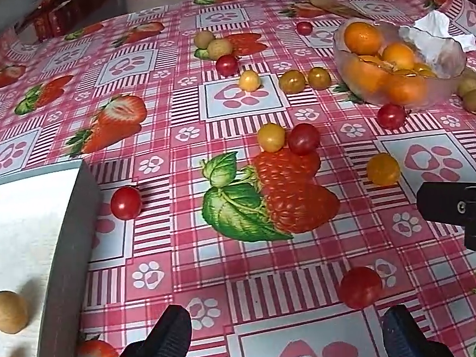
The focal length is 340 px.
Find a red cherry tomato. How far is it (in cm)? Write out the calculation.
Pixel: (360, 288)
Edges: (350, 307), (370, 268)
Apparent span = sqrt((370 - 350)^2 + (307 - 268)^2) = 44 px
Physical span: about 2.1 cm
Depth = focal length * physical span / apparent span = 340 * 2.1 / 44 = 16.2 cm
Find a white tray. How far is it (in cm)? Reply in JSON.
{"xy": [19, 231], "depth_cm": 18.9}
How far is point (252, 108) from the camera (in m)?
0.270
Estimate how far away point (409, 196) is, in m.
0.211
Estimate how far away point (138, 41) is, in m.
0.382
